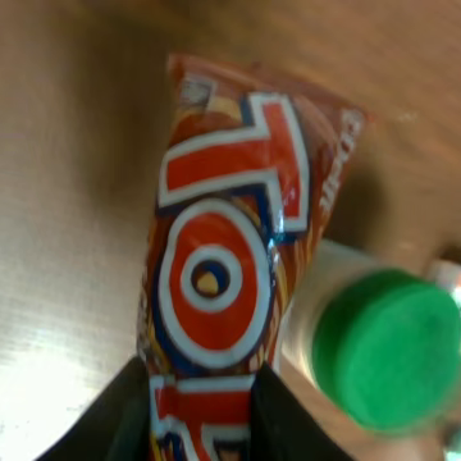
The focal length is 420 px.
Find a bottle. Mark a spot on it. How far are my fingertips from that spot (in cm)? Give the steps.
Where the fingertips would meet: pixel (188, 378), depth ≈ 9.5 cm
Bottle: pixel (373, 339), depth ≈ 16.1 cm
Ahead = object depth − fingertip depth = 16.1 − 9.5 = 6.6 cm
Right of the fingertips ≈ 7.1 cm
Down from the fingertips ≈ 0.9 cm
Distance = √(ahead² + right² + down²) = √(6.6² + 7.1² + 0.9²) = 9.7 cm
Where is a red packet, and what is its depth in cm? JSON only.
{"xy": [264, 129], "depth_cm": 8.0}
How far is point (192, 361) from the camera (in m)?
0.072
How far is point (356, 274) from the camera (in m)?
0.175
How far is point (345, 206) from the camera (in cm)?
24.8
